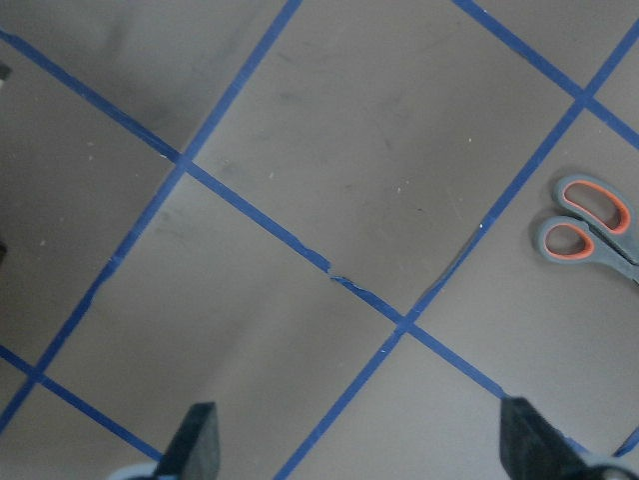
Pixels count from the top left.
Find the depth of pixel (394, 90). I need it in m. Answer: 0.380 m
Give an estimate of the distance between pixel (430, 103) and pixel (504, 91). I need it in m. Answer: 0.061 m
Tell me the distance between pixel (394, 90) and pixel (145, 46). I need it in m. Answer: 0.207 m
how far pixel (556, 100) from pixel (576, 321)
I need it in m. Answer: 0.190 m
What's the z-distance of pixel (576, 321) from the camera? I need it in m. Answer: 0.405 m
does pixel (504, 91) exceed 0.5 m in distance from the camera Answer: No
